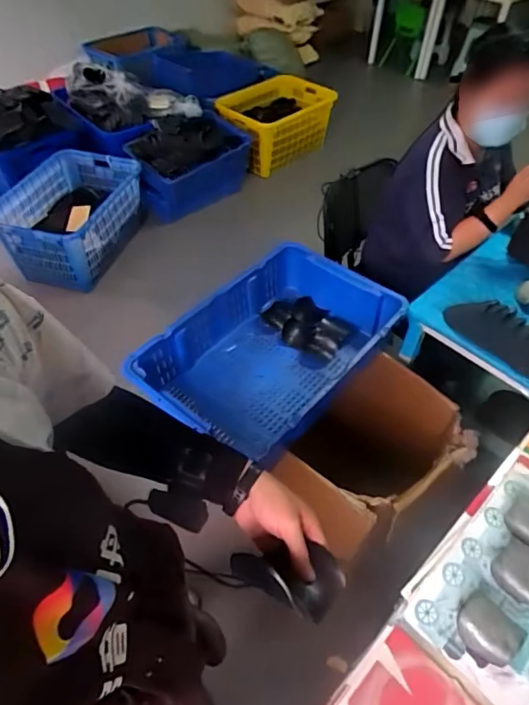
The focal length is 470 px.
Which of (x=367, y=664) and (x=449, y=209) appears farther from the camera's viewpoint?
(x=449, y=209)

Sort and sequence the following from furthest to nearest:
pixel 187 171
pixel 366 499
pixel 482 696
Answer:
pixel 187 171 > pixel 366 499 > pixel 482 696

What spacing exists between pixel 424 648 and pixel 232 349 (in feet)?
2.907

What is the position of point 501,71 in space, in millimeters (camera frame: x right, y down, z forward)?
(614, -729, 1220)

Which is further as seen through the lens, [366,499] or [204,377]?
[204,377]

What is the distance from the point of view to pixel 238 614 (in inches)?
62.38

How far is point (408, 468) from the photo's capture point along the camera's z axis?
1.740 metres

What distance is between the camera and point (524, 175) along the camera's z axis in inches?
50.93

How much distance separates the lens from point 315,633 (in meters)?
1.471

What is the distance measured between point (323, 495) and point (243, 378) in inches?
15.69

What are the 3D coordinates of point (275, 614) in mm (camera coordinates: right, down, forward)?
(36, 857, 1543)

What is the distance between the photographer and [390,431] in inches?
68.37

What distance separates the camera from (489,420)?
1.777 m

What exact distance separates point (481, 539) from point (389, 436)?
90.5 centimetres

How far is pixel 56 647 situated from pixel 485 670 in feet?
2.281

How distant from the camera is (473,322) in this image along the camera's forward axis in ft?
3.895

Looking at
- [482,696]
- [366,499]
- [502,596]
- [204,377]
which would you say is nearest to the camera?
[482,696]

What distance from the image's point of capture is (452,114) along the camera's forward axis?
1365 millimetres

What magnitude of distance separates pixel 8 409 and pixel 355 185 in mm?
1611

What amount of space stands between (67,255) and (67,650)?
7.946 feet

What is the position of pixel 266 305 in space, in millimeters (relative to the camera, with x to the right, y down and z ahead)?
(7, -152, 1510)

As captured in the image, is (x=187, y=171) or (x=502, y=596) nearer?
(x=502, y=596)

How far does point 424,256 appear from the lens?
1510 mm
